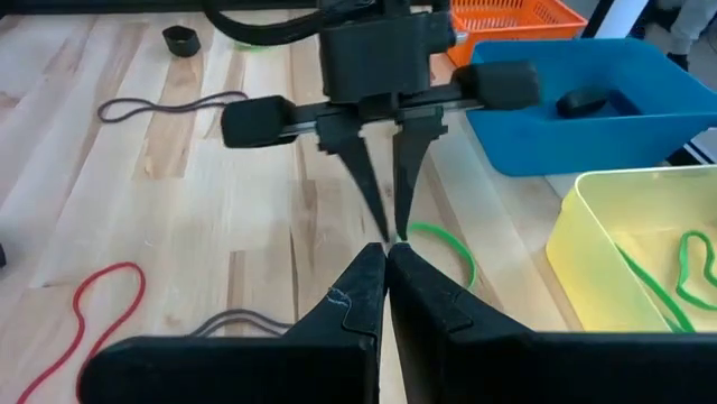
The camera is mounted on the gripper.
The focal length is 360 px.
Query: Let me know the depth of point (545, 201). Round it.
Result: 31 cm
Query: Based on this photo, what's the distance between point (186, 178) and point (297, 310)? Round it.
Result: 15 cm
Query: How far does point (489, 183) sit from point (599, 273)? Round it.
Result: 12 cm
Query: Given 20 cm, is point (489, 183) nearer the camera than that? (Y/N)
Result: N
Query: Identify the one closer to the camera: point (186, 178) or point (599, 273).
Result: point (599, 273)
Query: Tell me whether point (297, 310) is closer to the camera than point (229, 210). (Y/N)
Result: Y
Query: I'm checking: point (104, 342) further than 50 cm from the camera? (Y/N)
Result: N
